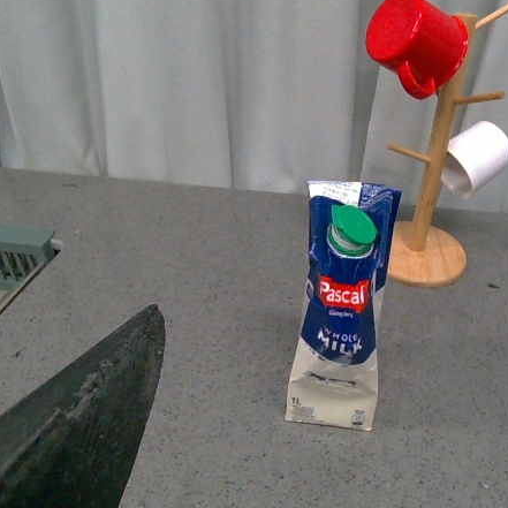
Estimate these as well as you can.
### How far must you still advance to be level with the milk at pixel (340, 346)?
5.9 inches in the pointing direction.

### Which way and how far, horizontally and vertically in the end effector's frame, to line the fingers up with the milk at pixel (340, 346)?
Shift 0.4 inches right and 5.8 inches down.

